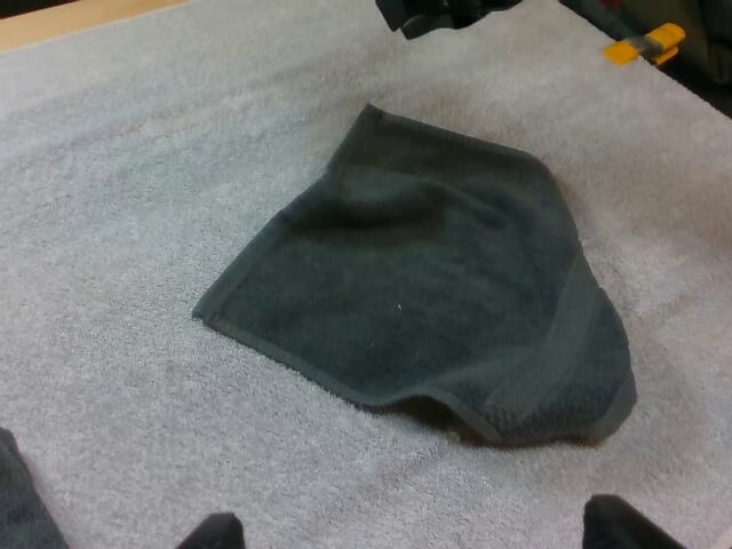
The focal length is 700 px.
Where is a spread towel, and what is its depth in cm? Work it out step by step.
Position in the image: (424, 285)
Endpoints: (266, 225), (626, 335)
Size in the image = √((626 - 266)² + (335 - 225)²) = 376 px
Actual size ≈ 23.4 cm
Depth = focal length · actual size / size in the image = 700 · 23.4 / 376 = 43.6 cm
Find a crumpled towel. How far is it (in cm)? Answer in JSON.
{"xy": [13, 499], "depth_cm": 30.9}
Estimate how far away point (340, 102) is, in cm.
53.9
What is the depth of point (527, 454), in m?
0.39
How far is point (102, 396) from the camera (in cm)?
36.8
